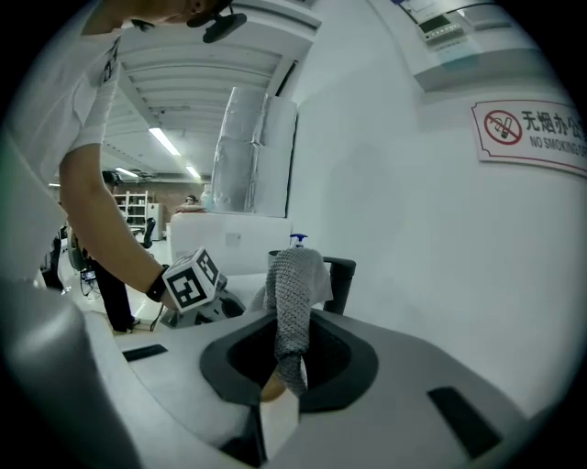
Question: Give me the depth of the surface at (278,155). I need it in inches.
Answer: 24.8

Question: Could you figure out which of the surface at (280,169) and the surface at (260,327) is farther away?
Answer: surface at (280,169)

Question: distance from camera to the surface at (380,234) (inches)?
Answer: 10.2

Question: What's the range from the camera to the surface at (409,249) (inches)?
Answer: 8.0

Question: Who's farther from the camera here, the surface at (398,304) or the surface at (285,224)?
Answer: surface at (285,224)

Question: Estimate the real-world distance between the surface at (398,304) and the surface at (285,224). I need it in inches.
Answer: 20.3

